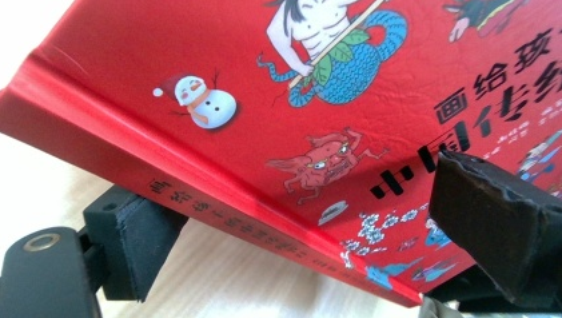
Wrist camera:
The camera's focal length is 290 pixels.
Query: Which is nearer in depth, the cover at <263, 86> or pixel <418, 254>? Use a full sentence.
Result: Weighing the cover at <263, 86> against pixel <418, 254> for camera distance, the nearer is the cover at <263, 86>.
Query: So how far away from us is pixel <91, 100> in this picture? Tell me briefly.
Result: Measured from the camera, pixel <91, 100> is 6.1 cm away.
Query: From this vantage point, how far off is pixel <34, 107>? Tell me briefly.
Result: Pixel <34, 107> lies at roughly 5.3 cm from the camera.
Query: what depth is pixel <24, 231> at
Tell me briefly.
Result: Looking through the camera, pixel <24, 231> is about 14.1 cm away.
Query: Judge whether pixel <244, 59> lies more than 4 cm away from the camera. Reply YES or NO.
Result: YES
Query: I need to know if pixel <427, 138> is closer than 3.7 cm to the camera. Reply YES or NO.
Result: NO
